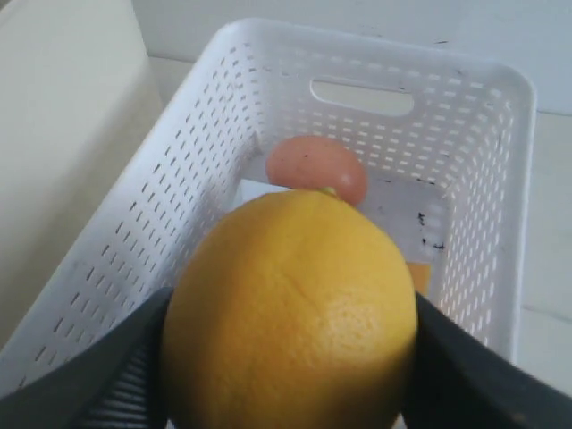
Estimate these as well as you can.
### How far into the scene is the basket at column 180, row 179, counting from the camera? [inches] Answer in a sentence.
Looking through the camera, the basket at column 180, row 179 is about 8.1 in away.

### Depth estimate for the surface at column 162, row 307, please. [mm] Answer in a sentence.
Looking through the camera, the surface at column 162, row 307 is about 102 mm away.

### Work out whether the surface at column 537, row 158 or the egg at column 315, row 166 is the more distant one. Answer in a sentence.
Seen from the camera, of the surface at column 537, row 158 and the egg at column 315, row 166 the further one is the surface at column 537, row 158.

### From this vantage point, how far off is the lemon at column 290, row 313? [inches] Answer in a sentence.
The camera is separated from the lemon at column 290, row 313 by 3.0 in.

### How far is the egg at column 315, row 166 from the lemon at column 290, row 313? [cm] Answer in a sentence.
The segment joining the egg at column 315, row 166 and the lemon at column 290, row 313 has a length of 15.8 cm.

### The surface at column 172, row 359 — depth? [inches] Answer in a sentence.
Along the camera's viewing axis, the surface at column 172, row 359 is 3.4 in out.

